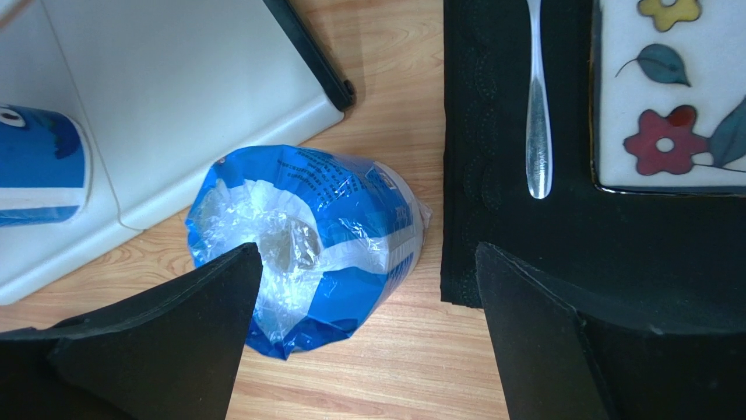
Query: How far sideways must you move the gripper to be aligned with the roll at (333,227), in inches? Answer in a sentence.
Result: Relative to the jaws, the side-to-side position of the roll at (333,227) is 0.6 inches left.
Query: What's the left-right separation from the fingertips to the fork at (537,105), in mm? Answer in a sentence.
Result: The horizontal offset in the image from the tool tip to the fork at (537,105) is 109 millimeters right.
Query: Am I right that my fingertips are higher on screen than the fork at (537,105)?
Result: No.
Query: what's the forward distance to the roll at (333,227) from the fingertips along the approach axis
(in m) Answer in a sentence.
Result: The axial distance from the jaws to the roll at (333,227) is 0.026 meters.
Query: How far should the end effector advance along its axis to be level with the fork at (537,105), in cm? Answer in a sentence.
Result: Measured along the approach axis, the fingertips are short of the fork at (537,105) by 12.3 centimeters.
